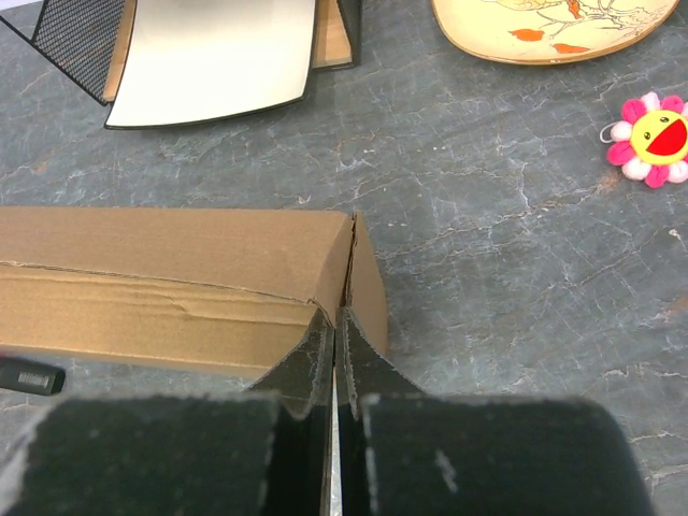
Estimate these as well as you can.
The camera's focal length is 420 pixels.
Q: the fingertips are the origin. camera axes are x forward, y left, z up. where is the flower toy, in metres?
A: 0.147, -0.220, 0.098
